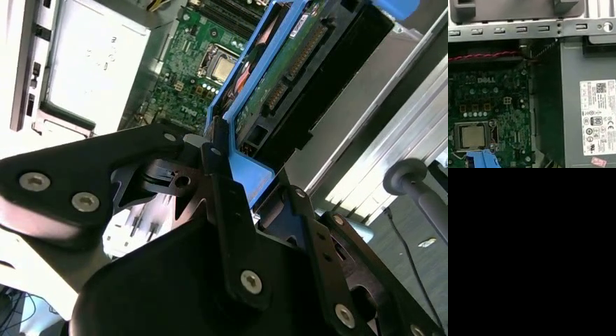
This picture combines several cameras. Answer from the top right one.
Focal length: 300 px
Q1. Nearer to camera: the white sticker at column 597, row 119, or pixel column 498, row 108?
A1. white sticker at column 597, row 119

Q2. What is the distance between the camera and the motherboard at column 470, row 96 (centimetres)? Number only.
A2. 43.8

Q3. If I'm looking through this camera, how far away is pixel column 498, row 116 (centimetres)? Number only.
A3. 44.4

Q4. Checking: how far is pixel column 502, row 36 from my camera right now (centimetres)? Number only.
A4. 29.5

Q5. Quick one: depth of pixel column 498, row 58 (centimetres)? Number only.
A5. 30.7

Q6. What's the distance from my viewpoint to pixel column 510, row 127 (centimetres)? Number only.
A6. 44.7

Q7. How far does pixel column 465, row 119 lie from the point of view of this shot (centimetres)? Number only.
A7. 43.3

